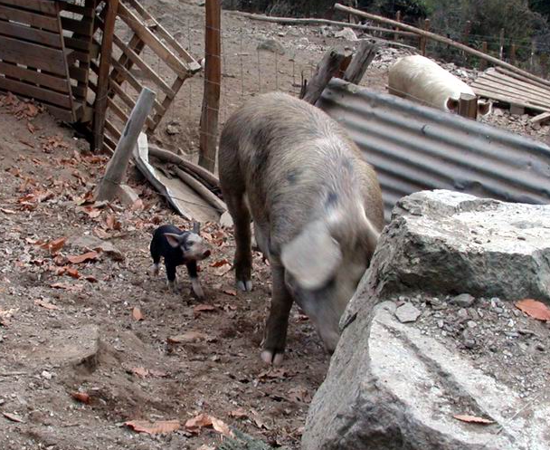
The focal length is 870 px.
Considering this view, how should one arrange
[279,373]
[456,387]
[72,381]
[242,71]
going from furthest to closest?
[242,71] > [279,373] > [72,381] > [456,387]

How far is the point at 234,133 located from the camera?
20.4 ft

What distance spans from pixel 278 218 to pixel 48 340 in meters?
1.48

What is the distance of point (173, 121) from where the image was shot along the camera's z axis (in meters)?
11.4

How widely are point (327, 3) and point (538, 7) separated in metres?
6.98

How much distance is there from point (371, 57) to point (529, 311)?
440cm

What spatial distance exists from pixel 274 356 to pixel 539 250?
2450 millimetres

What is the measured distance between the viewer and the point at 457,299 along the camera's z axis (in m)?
3.31

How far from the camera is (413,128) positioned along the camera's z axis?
6.76 m

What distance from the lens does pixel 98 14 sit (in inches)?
374

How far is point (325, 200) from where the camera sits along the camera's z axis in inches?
193

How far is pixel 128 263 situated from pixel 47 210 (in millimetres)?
967

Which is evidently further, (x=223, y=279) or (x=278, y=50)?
(x=278, y=50)

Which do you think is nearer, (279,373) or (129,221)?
(279,373)

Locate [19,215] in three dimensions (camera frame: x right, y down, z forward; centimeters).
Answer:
(-201, -8, 687)

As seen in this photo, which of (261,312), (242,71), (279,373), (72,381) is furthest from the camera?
(242,71)

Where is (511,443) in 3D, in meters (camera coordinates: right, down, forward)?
(0.75, 0.69, 2.76)

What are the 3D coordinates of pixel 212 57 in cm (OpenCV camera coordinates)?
(-64, -172, 899)

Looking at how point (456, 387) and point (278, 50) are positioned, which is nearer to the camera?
point (456, 387)

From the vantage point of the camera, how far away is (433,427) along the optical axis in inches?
109

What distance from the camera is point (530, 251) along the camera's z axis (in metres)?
3.39

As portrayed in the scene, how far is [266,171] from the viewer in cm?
565

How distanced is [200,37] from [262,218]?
37.8 feet
